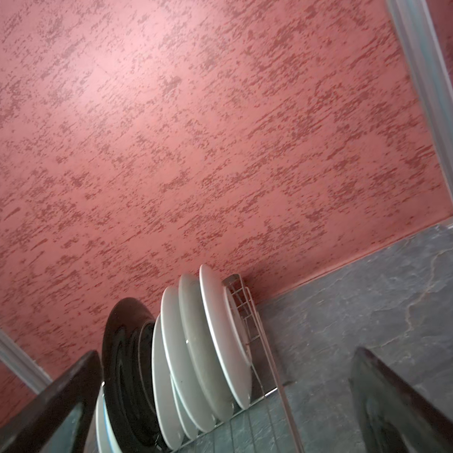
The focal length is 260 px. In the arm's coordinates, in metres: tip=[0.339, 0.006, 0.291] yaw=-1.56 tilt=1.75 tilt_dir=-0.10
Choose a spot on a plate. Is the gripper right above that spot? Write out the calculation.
Plate: pixel (200, 345)
Going straight down, the gripper lands: below the picture
Error right in the picture: about -0.097 m
Error up in the picture: about 0.185 m
Picture right, in the arm's axes = (cos(yaw), sin(yaw)) = (cos(-1.56), sin(-1.56)) = (0.011, -1.000)
Picture up, in the arm's axes = (-sin(yaw), cos(yaw)) = (1.000, 0.011)
Move = error right * picture right + error up * picture up = -0.097 * (0.011, -1.000) + 0.185 * (1.000, 0.011) = (0.184, 0.099) m
Goal = tip + move = (0.339, 0.006) + (0.184, 0.099) = (0.523, 0.105) m
Distance to move = sqrt(0.184^2 + 0.099^2) = 0.209 m
Lined up (within 0.02 m)? 0.209 >= 0.02, so no
